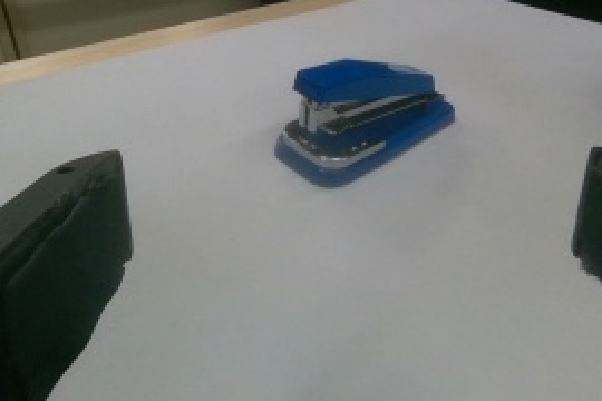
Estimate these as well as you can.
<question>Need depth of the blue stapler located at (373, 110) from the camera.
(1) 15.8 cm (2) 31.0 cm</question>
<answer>(2) 31.0 cm</answer>
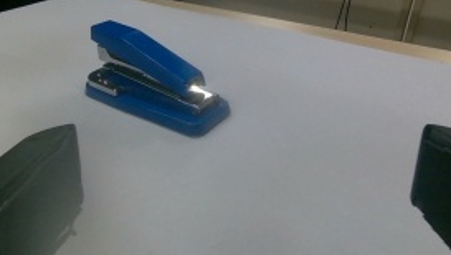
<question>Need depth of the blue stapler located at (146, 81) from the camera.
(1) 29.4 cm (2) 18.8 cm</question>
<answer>(1) 29.4 cm</answer>
